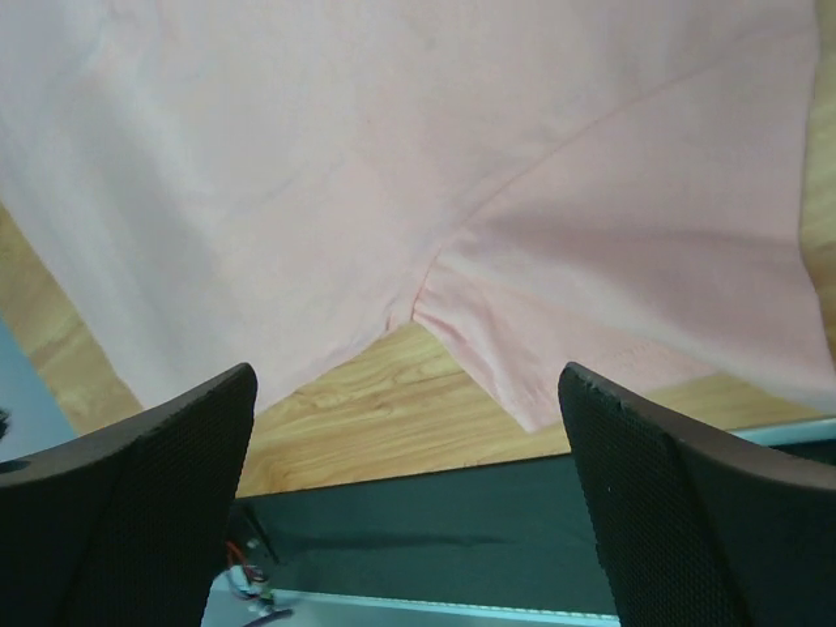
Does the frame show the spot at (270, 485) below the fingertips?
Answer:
Yes.
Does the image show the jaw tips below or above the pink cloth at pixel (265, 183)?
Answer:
The jaw tips appear below the pink cloth at pixel (265, 183) in the image.
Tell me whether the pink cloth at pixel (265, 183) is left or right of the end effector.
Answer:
Left, judging by the image.
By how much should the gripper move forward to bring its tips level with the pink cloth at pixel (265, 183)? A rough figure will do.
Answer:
Looks like 20 cm.
